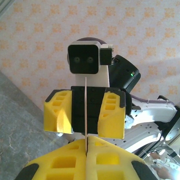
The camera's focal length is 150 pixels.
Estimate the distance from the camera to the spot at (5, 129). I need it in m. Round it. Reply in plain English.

Around 0.42 metres.

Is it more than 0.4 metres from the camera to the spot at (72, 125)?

No

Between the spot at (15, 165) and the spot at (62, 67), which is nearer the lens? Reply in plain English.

Should be the spot at (15, 165).

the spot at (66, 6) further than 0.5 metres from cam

Yes

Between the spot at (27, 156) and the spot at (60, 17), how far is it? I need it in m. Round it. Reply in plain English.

Somewhere around 0.65 metres.

